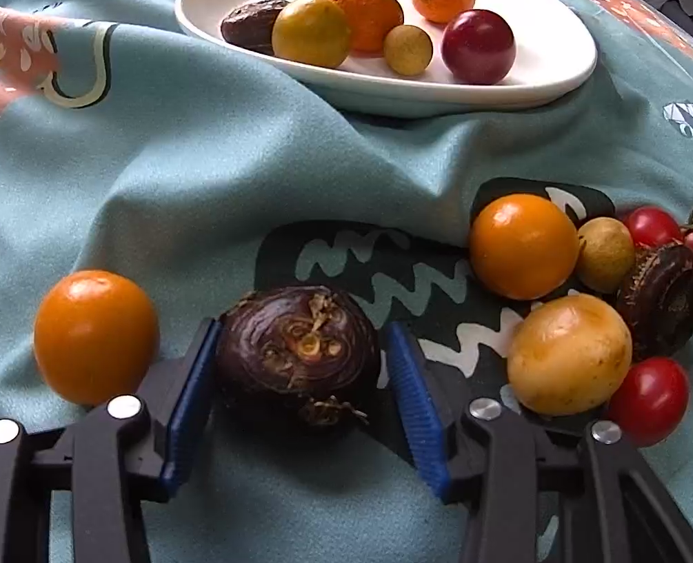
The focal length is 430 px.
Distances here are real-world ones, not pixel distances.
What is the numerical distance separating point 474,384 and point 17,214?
0.599 feet

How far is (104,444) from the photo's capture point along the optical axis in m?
0.07

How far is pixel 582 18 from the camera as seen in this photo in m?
0.24

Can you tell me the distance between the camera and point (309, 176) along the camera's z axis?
0.392ft

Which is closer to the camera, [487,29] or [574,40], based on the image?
[487,29]

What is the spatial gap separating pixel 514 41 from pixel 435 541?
21.5 centimetres

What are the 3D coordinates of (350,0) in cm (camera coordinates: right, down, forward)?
(0.5, -13.9, 17.8)

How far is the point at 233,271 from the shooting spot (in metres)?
0.14

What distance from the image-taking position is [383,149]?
0.14 m

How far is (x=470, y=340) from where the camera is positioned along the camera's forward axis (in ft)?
0.44

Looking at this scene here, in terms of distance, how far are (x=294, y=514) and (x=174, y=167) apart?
0.11 m

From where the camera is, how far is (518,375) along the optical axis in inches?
4.47

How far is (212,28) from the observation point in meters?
0.19

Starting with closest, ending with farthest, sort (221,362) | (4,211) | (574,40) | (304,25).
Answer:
1. (221,362)
2. (4,211)
3. (304,25)
4. (574,40)

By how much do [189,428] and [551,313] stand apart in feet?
0.32

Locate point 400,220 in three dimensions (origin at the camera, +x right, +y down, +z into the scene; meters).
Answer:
(0.017, -0.018, 0.129)

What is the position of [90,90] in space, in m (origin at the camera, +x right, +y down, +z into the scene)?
(-0.125, -0.091, 0.164)

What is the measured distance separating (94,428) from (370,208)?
94 millimetres

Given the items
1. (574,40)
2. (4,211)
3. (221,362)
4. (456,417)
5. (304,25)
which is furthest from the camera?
(574,40)

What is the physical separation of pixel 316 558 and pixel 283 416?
41 millimetres

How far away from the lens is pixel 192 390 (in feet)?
0.29

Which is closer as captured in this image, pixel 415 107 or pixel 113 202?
pixel 113 202
